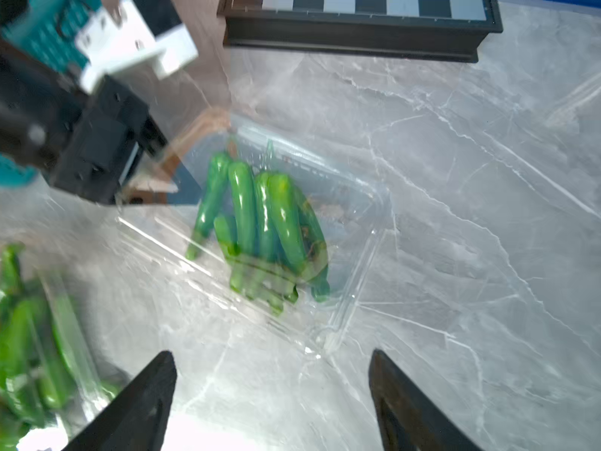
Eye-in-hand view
Direction to move the gripper sideways, away from the container at (349, 201): left.
Comparing the teal basket at (31, 33) with the pepper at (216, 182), the object closer to the gripper's fingertips is the pepper.
For the teal basket at (31, 33) versus the container at (349, 201) in the camera frame, the vertical direction is up.
